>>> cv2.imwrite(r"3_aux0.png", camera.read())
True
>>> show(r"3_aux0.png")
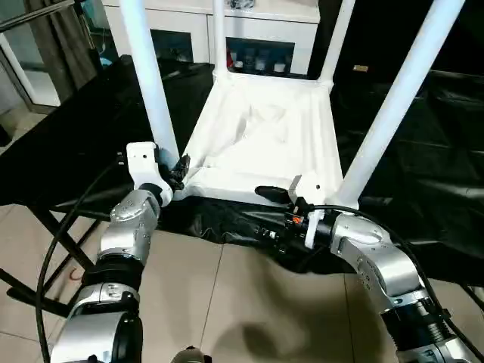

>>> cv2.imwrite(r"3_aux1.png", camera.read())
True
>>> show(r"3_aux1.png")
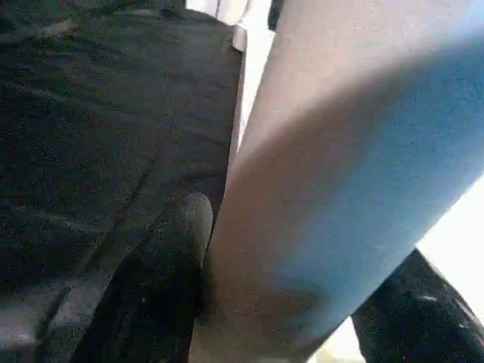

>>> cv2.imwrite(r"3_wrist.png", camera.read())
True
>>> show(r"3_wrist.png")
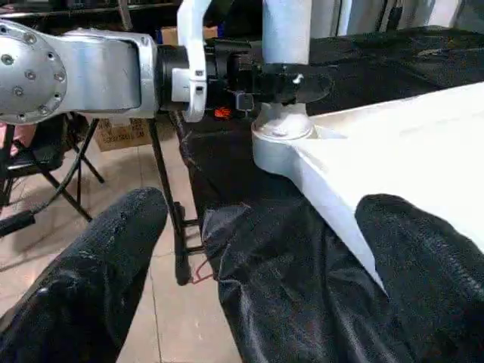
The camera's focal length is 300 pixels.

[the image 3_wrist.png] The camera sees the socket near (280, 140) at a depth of 25.9 centimetres.
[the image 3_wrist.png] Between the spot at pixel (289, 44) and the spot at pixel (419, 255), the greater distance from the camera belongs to the spot at pixel (289, 44).
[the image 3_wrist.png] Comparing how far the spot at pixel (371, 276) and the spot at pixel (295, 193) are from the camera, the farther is the spot at pixel (295, 193).
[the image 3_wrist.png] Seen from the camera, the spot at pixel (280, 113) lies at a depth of 26.0 centimetres.
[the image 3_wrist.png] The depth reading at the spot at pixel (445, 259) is 6.2 centimetres.
